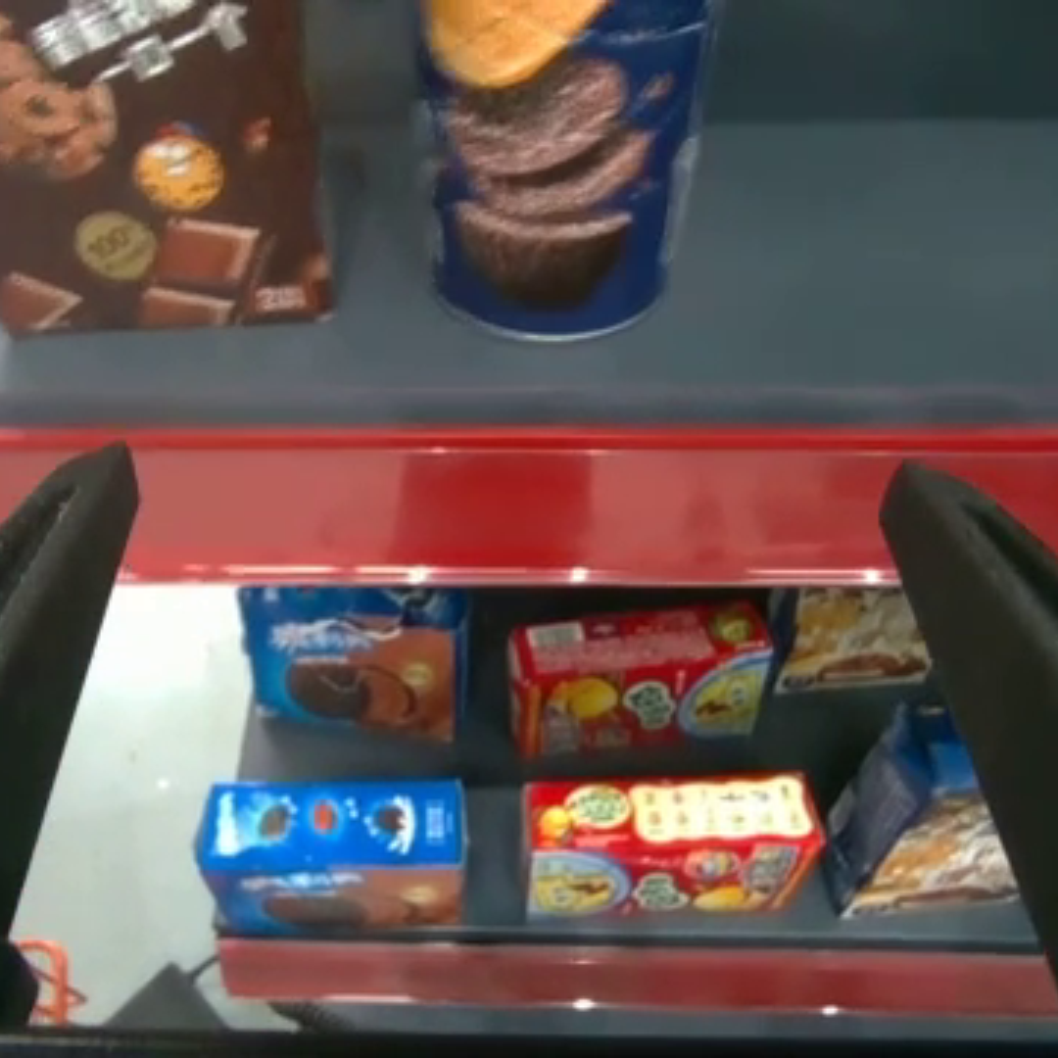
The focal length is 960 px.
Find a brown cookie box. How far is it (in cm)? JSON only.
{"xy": [110, 148], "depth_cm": 20.2}
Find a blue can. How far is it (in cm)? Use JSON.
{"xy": [556, 177], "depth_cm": 20.2}
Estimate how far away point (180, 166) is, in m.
0.21
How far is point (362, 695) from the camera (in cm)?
56.2
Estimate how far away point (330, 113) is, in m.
0.30
